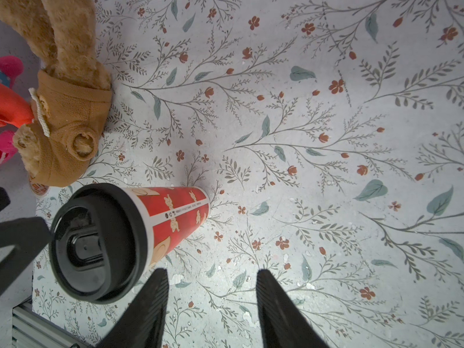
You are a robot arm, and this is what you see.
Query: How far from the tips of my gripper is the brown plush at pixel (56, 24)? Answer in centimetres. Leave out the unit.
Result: 36.8
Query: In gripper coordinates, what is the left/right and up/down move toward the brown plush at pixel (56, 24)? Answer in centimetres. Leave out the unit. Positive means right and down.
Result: [-22.0, -13.6]
